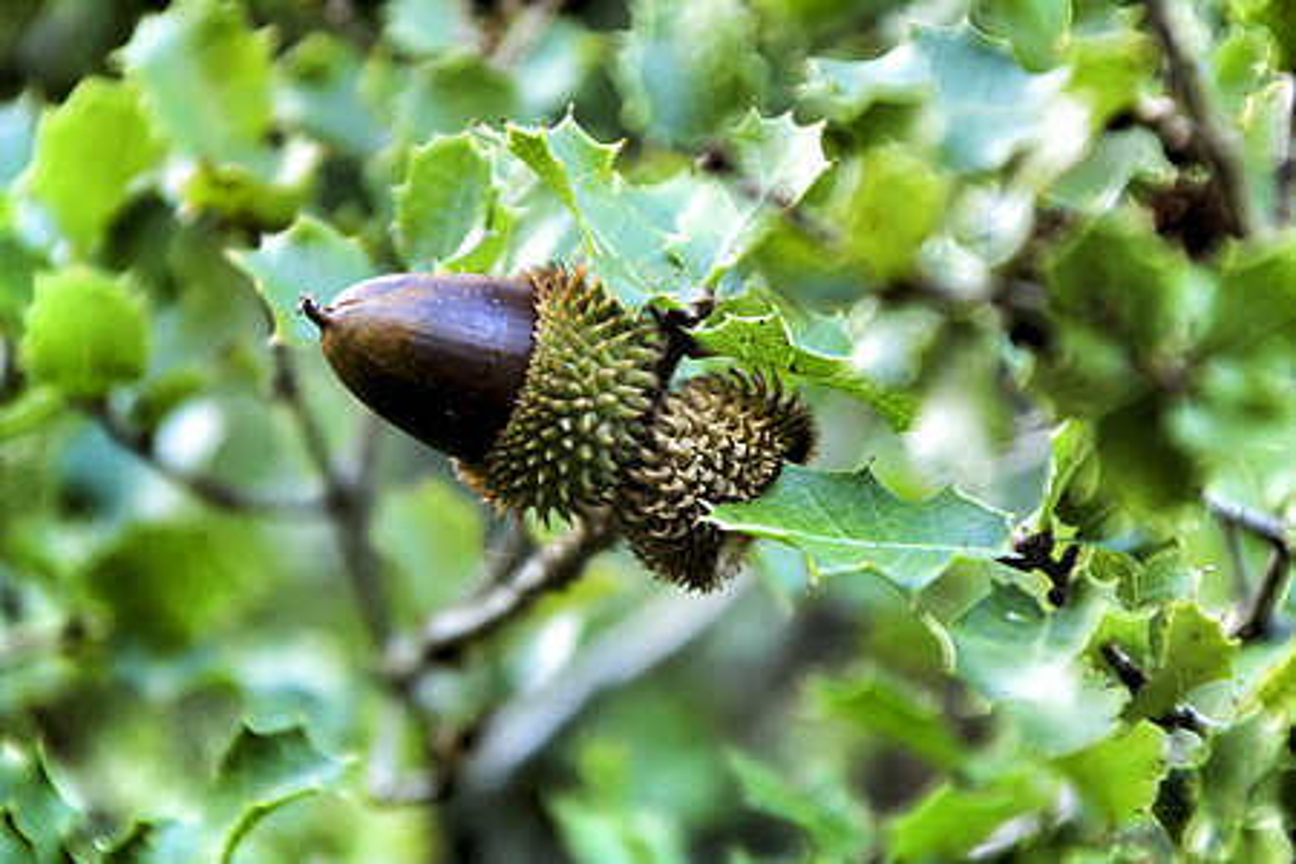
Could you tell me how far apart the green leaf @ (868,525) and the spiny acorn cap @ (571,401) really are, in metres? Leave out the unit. 0.026
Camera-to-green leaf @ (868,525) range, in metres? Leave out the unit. 0.196
